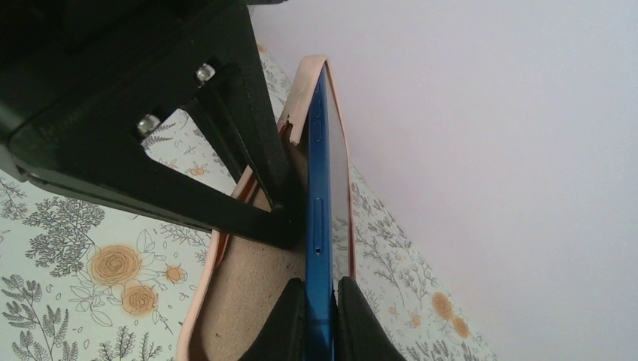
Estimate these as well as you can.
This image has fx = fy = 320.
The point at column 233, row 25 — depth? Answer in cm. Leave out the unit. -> 8.8
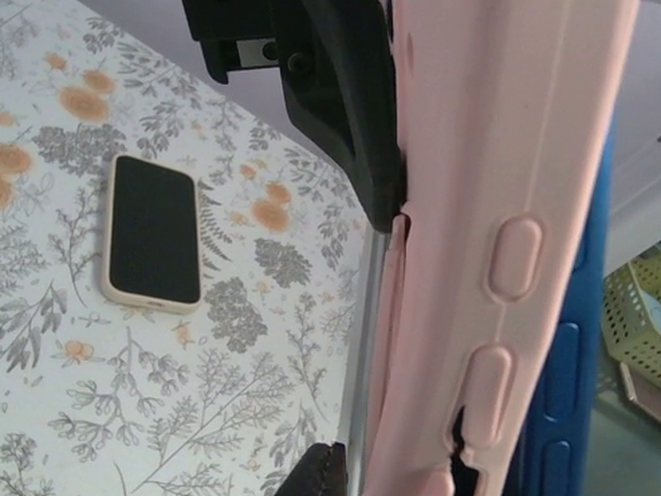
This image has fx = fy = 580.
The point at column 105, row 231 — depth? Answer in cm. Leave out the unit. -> 46.3
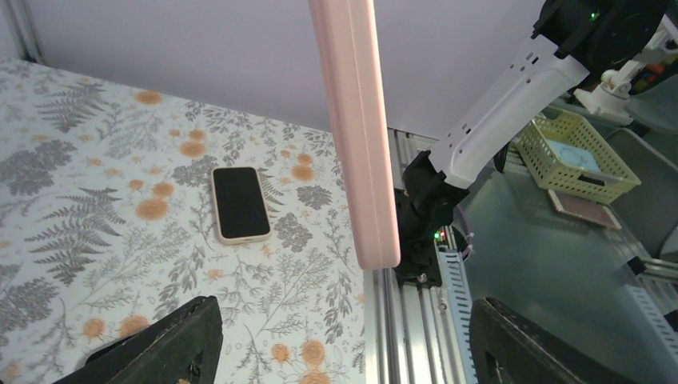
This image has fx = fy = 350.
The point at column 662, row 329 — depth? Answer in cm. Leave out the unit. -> 58.4
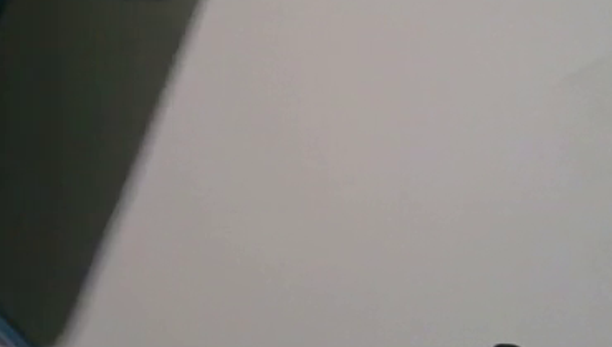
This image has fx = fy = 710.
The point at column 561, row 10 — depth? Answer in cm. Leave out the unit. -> 60.3
